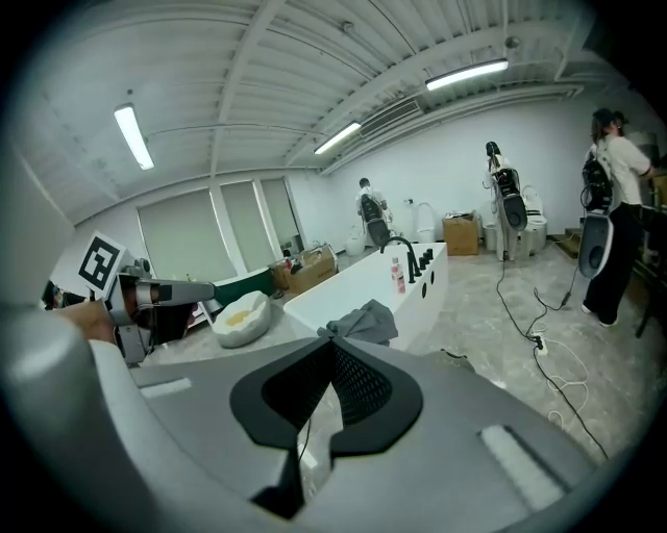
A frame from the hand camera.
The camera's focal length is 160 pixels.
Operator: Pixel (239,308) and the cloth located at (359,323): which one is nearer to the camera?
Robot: the cloth located at (359,323)
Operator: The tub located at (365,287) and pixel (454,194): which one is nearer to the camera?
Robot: the tub located at (365,287)
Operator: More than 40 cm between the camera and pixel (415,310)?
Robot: yes
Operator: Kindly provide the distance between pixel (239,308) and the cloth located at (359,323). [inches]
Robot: I get 83.1 in.
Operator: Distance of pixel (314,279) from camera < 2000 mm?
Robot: no
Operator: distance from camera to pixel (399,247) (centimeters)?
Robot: It's about 172.7 cm away.
